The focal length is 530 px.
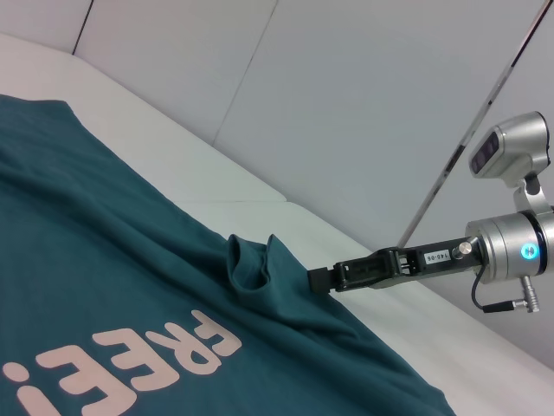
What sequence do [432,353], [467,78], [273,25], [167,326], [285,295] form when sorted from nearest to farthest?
1. [167,326]
2. [285,295]
3. [432,353]
4. [467,78]
5. [273,25]

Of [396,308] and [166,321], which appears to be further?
[396,308]

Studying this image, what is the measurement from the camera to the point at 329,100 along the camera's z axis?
82.7 centimetres

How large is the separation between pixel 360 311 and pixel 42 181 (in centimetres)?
33.1

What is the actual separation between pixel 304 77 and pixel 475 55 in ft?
0.84

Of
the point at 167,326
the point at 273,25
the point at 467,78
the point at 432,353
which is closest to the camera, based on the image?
the point at 167,326

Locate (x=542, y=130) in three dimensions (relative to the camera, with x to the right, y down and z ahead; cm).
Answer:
(22.8, -6.9, 44.9)

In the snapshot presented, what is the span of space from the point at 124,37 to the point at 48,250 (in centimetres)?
75.0

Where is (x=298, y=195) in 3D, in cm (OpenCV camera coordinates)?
(4.4, -2.8, 86.1)

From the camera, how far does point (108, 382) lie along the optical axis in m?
0.29

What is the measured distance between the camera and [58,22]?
3.308ft

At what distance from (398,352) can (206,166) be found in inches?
16.08

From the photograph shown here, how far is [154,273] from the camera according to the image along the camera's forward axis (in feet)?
1.35

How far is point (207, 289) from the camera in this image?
0.41 meters

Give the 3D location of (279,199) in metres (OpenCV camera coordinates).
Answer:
(0.012, -0.019, 0.816)

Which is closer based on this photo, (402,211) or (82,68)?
(402,211)

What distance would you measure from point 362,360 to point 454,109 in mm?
455

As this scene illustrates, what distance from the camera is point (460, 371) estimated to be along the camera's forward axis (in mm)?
538

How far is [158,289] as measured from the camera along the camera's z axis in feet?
1.31

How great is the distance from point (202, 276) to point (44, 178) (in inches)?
6.11

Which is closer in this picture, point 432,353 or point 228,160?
point 432,353

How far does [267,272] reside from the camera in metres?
0.44

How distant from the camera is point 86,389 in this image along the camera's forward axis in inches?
10.81
